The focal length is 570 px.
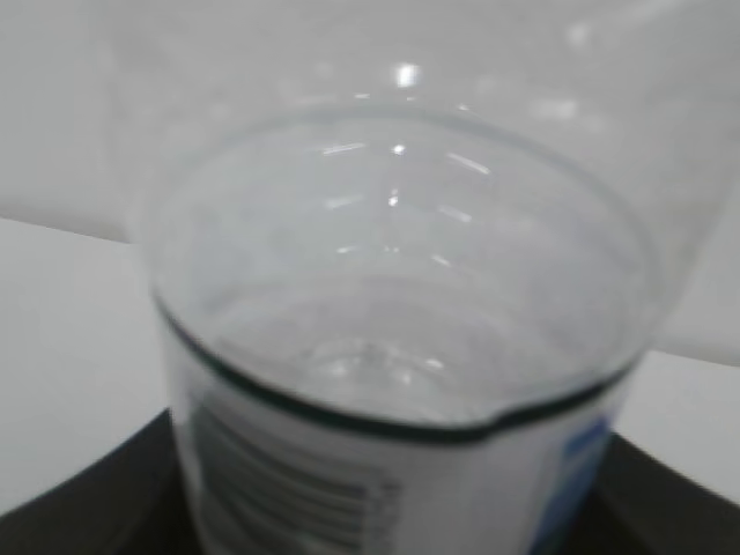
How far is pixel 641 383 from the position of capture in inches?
13.56

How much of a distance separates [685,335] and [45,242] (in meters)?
0.44

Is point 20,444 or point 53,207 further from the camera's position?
point 53,207

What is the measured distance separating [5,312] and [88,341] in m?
0.06

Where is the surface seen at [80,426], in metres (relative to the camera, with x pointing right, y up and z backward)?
(-0.144, -0.083, -0.282)

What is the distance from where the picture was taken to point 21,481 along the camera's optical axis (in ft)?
0.84

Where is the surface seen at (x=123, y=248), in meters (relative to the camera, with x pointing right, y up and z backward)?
(-0.175, 0.006, -0.401)

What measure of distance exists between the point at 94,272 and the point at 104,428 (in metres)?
0.13

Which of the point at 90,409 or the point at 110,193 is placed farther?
the point at 110,193

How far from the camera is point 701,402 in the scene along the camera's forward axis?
1.102 feet

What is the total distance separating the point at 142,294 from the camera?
365mm

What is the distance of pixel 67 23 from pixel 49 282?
0.520ft

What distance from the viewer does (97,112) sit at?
36.8 cm

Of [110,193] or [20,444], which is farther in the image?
[110,193]

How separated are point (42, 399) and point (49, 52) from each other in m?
0.21

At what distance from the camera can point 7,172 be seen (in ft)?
1.34

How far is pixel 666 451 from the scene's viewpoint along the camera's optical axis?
30.5cm

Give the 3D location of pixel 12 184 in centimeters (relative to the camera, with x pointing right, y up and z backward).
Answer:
(-26.1, 5.2, -41.4)

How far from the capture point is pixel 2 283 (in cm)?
35.9

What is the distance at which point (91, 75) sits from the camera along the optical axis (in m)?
0.35
